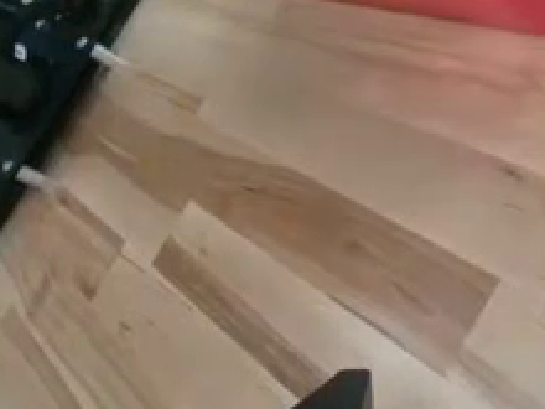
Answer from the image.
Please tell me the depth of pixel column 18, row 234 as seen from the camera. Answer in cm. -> 64.9 cm.
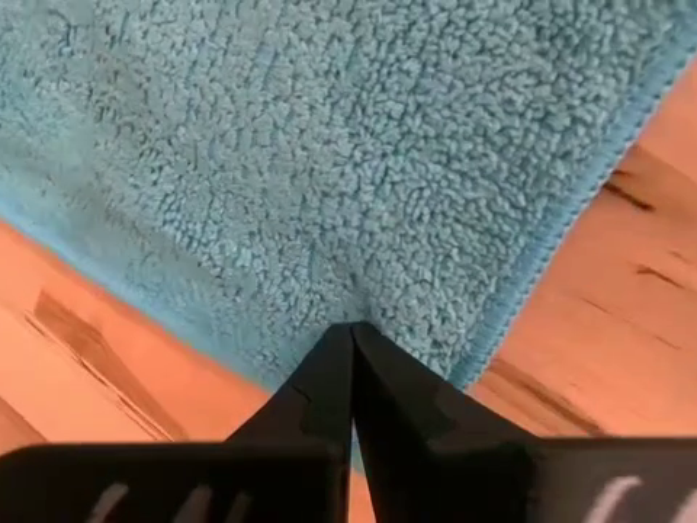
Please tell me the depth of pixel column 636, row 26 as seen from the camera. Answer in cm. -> 8.0 cm.
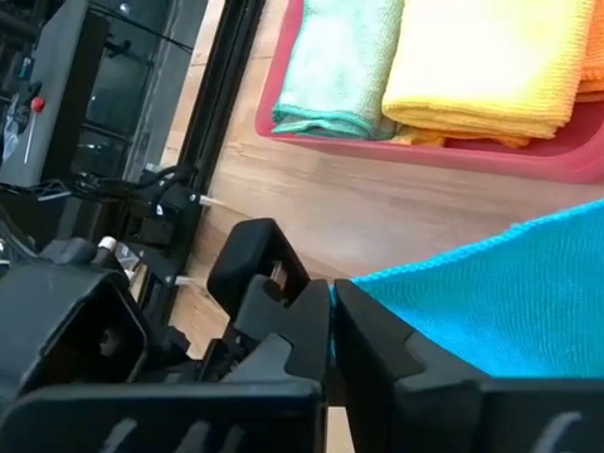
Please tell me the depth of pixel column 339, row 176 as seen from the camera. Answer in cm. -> 36.0 cm.
